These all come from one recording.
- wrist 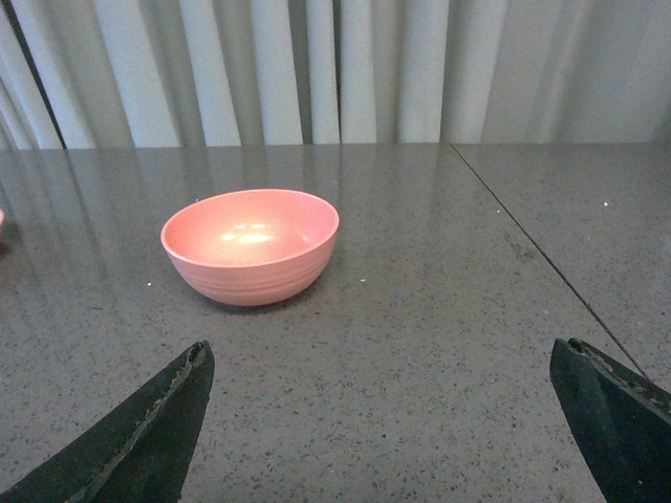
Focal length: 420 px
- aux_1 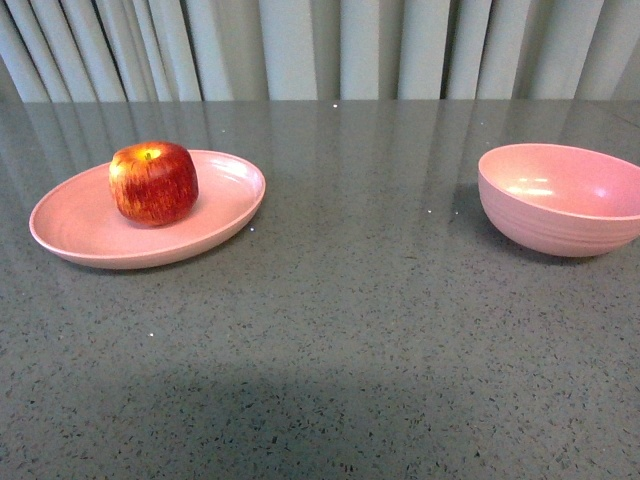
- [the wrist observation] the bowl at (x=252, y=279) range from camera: 10.9in
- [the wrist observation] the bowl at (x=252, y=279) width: 4.5in
